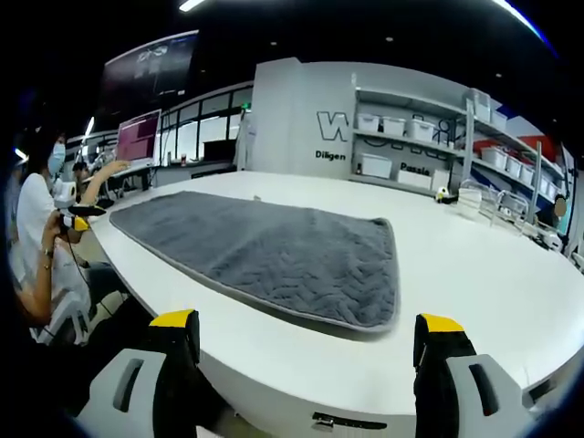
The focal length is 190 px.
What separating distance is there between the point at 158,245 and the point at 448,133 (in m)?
3.273

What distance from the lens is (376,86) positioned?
216.3cm

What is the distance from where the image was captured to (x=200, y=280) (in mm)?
199

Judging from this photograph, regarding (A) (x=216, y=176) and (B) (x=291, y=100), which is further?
(B) (x=291, y=100)

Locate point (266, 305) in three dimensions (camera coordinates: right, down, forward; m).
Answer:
(-0.035, 0.074, 0.172)

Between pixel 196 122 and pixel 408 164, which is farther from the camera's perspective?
pixel 196 122

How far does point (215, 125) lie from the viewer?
3.779m

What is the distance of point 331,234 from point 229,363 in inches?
10.37

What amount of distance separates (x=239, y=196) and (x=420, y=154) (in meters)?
2.701

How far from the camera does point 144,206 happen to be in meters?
0.431

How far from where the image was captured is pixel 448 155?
210.8 cm

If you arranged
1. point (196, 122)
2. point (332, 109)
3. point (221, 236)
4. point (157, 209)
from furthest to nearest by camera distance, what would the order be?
1. point (196, 122)
2. point (332, 109)
3. point (157, 209)
4. point (221, 236)

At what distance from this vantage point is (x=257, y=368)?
112mm

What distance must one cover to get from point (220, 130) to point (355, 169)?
324.4 centimetres

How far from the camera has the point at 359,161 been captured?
8.154 ft

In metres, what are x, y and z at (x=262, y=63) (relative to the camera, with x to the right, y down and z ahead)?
(-0.701, -2.776, 2.352)

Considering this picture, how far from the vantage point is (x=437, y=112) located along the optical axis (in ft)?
5.972

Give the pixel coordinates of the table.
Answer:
(474, 274)
